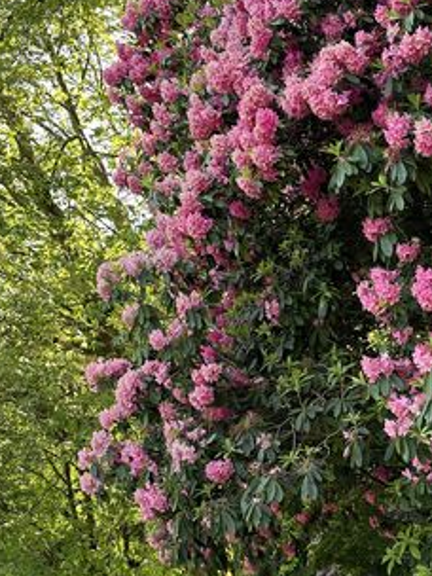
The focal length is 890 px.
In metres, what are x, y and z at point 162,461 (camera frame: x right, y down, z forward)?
(-0.30, 0.97, 4.94)

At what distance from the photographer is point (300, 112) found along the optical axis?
156 inches

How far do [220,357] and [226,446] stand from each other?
21.4 inches

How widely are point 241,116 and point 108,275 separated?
1.63 meters

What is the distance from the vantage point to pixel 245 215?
14.8 ft

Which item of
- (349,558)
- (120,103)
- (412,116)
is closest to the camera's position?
(412,116)

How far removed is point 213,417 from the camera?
4.66 m

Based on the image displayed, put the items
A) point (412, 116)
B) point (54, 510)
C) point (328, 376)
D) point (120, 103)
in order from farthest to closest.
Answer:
point (54, 510), point (120, 103), point (328, 376), point (412, 116)

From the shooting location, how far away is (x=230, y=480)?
4.52 meters

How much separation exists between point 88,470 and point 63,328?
3.87m

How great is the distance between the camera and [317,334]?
474 cm

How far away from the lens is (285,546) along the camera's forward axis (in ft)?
16.1

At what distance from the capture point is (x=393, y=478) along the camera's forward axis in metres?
4.98

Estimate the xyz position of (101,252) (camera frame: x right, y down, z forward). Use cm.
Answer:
(-121, -37, 968)

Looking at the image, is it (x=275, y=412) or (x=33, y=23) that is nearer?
(x=275, y=412)

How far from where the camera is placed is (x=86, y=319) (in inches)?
356

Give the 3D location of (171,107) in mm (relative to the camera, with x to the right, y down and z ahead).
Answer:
(-259, -1080, 5411)

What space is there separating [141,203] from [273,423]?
3260mm

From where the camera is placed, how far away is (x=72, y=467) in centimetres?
920

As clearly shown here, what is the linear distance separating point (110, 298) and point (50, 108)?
274 inches

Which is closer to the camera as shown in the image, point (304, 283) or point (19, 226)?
point (304, 283)

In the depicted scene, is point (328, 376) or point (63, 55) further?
point (63, 55)

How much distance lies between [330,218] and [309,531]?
211cm
